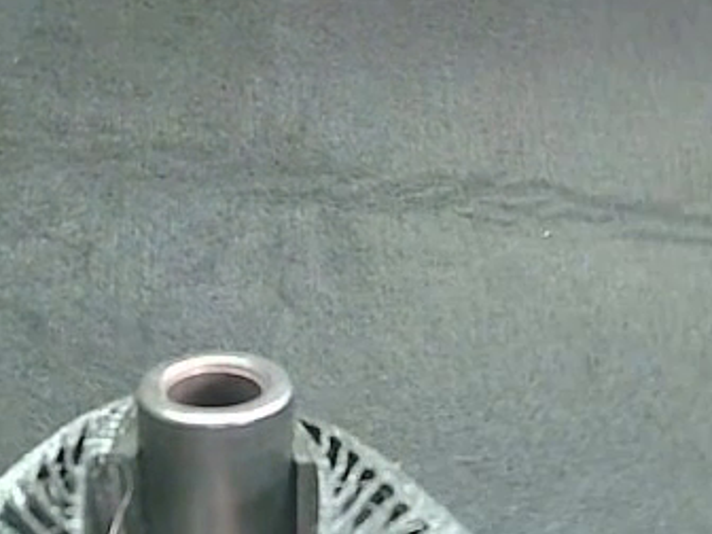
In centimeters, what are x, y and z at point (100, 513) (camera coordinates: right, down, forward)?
(-3.0, 2.9, 11.1)

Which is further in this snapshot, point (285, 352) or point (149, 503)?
point (285, 352)

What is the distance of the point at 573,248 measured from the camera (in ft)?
1.001

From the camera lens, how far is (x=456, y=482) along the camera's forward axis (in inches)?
9.86

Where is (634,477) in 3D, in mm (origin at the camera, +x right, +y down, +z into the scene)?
(75, 57, 272)

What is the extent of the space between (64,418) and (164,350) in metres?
0.030

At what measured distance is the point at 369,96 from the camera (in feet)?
1.000

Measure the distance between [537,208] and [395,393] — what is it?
8.6 cm

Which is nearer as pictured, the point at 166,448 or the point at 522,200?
the point at 166,448

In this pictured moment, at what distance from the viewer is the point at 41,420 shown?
0.215m

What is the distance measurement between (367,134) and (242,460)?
7.56 inches

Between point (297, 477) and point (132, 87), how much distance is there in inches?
6.90

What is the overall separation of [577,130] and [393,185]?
79mm

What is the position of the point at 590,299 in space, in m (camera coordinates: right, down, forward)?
(0.069, 0.010, 0.298)

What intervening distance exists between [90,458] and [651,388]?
0.695ft

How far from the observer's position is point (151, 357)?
0.233 meters

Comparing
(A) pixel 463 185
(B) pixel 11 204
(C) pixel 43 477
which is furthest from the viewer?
(A) pixel 463 185

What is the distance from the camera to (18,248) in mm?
232

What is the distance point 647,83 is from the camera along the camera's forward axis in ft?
1.176

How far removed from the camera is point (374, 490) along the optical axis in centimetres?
11.3

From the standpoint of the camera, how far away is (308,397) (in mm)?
245

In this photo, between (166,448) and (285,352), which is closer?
(166,448)

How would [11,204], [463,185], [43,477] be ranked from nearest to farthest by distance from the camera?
[43,477], [11,204], [463,185]
